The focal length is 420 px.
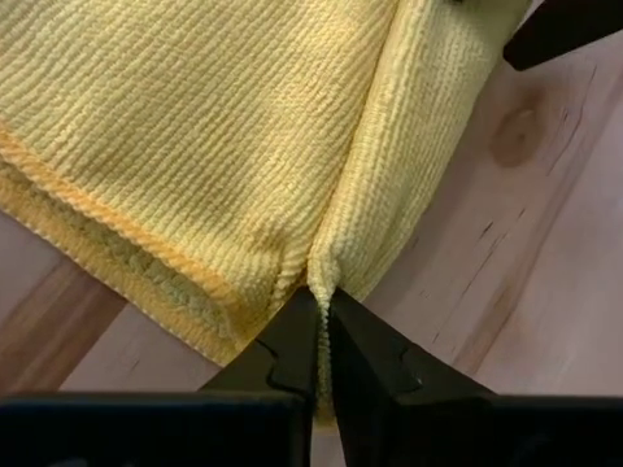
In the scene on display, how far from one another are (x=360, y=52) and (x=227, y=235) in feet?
0.189

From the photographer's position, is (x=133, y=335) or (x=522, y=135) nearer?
(x=133, y=335)

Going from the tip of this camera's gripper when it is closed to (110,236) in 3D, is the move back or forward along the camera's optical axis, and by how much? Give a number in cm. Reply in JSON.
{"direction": "back", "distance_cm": 2.1}

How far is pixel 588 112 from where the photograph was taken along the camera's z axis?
0.148 metres

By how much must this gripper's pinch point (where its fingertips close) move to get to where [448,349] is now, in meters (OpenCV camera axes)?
(0.036, 0.014, 0.015)

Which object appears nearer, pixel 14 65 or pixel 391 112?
pixel 14 65

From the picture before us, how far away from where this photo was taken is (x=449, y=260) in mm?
128

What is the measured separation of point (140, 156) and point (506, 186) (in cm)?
10.9

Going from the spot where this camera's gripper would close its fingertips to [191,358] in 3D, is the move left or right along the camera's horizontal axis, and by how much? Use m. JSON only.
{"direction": "left", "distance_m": 0.032}

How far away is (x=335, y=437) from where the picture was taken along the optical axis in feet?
0.368

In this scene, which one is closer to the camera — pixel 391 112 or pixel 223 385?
pixel 223 385

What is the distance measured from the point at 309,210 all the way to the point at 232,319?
31 millimetres

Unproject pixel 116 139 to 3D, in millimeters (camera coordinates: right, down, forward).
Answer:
(-43, -20, 89)

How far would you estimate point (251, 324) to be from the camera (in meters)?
0.097

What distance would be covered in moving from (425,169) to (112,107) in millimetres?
78

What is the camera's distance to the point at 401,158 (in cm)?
10.7

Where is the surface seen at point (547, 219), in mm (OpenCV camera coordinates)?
(75, -4, 139)

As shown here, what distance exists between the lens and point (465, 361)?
0.127m

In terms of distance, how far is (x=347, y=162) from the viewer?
4.13 inches

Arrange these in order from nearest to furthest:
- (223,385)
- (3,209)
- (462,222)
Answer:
(223,385), (3,209), (462,222)

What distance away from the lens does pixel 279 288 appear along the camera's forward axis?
0.323 feet

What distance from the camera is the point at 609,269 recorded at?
0.485ft

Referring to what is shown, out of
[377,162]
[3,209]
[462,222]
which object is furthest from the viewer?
[462,222]

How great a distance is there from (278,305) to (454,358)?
0.061 meters

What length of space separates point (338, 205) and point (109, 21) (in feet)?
0.214

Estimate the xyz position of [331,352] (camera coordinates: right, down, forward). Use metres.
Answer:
(0.004, 0.026, 0.091)

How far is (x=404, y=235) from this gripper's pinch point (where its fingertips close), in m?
0.028
